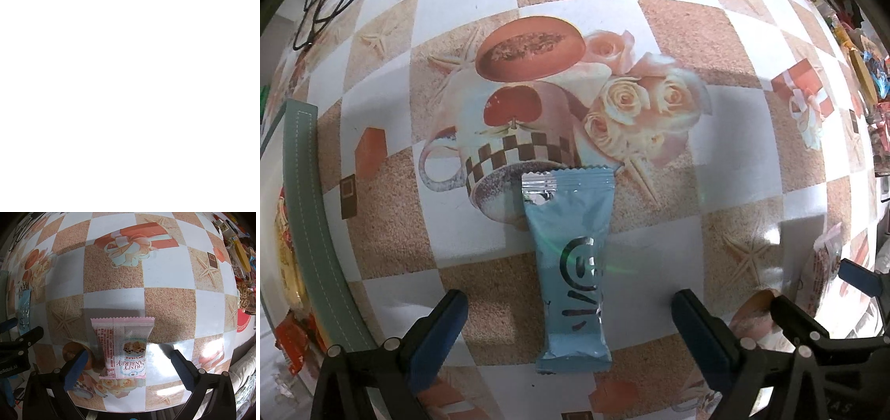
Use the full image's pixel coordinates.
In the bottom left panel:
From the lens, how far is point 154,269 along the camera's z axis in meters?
0.108

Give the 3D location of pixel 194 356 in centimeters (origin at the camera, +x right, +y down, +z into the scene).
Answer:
(10.3, 5.5, 12.4)

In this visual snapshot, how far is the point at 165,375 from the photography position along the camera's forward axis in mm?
128

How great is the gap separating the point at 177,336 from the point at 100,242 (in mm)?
165

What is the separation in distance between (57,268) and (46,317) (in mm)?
78

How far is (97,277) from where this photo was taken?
10.9cm

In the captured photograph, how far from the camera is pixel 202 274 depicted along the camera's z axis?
0.349ft

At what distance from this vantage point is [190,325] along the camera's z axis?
118mm

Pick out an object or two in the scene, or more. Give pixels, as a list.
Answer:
- pink cranberry packet [124,348]

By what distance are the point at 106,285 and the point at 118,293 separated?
1.7 centimetres

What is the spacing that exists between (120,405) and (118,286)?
206 mm

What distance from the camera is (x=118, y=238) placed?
0.316ft

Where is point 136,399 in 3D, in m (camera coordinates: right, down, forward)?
(0.013, 0.141, 0.137)

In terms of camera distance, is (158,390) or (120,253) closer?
(120,253)

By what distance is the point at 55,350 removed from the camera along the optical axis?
4.86 inches

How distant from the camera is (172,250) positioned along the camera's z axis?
10.2 cm
